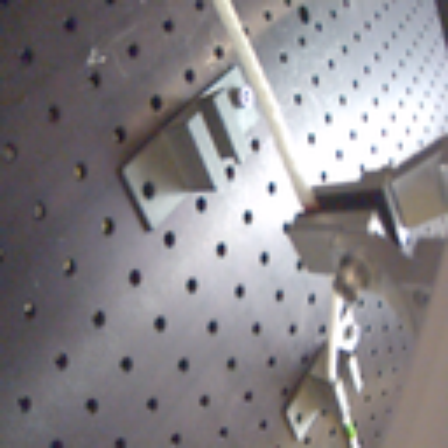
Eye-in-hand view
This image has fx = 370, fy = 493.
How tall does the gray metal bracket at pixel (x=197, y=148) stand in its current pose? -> I'd say 1.2 in.
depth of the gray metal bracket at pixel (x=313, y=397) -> Estimated at 10.4 in.
